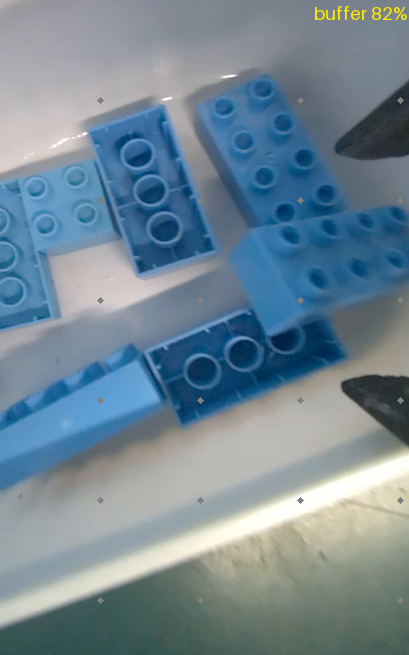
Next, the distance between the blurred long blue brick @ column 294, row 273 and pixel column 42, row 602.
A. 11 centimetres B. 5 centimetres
A
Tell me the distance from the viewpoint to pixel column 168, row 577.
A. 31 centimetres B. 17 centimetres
B
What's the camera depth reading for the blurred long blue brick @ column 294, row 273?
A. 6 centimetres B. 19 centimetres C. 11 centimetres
C
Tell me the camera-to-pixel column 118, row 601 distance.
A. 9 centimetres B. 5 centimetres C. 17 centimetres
C
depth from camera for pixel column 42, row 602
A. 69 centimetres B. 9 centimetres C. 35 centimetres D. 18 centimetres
B
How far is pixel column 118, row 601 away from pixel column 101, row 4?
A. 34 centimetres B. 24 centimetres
B
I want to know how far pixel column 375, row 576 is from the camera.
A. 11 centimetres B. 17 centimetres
B
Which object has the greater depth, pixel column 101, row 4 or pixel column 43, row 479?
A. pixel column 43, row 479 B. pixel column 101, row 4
A
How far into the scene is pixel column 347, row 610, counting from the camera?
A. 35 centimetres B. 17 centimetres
B
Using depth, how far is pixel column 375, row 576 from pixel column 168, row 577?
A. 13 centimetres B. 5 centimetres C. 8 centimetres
C
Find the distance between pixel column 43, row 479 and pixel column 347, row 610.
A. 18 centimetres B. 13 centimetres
B
